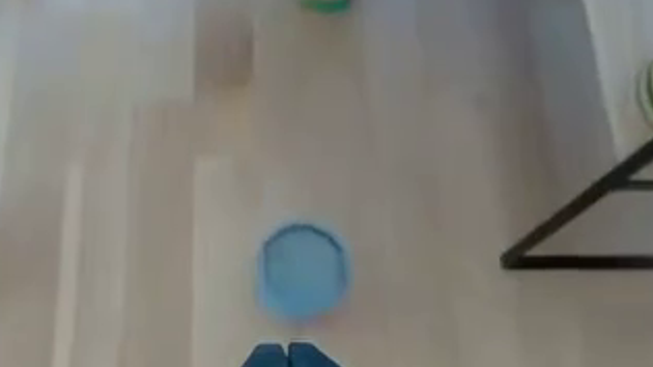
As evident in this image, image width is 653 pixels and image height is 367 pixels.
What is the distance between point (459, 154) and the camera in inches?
21.70

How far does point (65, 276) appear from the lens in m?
0.45

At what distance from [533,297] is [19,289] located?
37.1cm

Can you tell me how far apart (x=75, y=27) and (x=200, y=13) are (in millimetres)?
103

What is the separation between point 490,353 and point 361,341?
92 mm

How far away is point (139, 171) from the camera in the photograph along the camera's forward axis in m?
0.49

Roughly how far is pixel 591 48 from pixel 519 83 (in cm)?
16.7

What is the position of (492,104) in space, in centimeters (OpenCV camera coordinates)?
(13.0, -6.1, 57.6)

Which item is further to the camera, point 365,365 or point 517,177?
point 517,177

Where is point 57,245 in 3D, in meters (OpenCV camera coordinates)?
(-0.194, 0.044, 0.458)

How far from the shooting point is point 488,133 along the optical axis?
0.56 meters

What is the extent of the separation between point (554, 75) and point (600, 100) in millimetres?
198

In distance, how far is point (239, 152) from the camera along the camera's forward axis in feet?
1.69

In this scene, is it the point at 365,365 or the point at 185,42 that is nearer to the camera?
the point at 365,365

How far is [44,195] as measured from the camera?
472 mm

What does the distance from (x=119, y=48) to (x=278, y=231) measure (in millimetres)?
209

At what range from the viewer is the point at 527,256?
52.0 cm

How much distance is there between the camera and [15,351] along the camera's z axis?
1.383ft

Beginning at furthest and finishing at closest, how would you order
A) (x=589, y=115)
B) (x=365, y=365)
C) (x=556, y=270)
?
(x=589, y=115)
(x=556, y=270)
(x=365, y=365)

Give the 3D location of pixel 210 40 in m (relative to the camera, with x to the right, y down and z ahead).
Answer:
(-0.096, -0.116, 0.554)

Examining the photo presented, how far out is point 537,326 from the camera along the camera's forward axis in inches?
19.78

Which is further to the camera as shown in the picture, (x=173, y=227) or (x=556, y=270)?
(x=556, y=270)

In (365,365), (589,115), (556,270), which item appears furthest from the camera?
(589,115)
